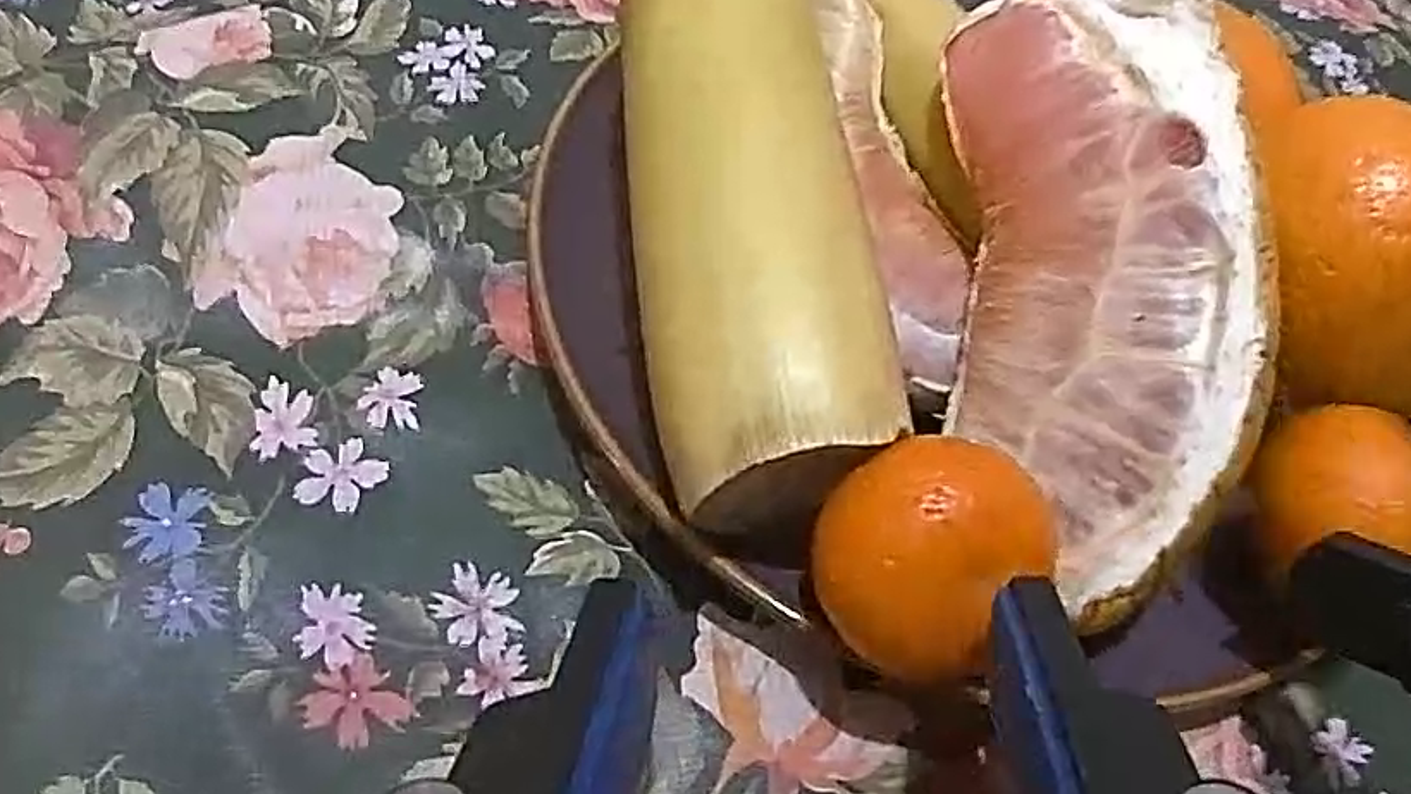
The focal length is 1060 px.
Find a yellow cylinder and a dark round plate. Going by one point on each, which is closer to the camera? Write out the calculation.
Yellow cylinder: pixel (773, 369), depth ≈ 14.3 cm
Dark round plate: pixel (1193, 648), depth ≈ 16.4 cm
Compare the depths: 14.3 < 16.4
Closer: yellow cylinder
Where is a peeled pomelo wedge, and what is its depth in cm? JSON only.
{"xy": [1117, 338], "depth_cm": 15.6}
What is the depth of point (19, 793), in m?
0.11
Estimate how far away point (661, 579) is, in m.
0.17
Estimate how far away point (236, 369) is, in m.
0.17
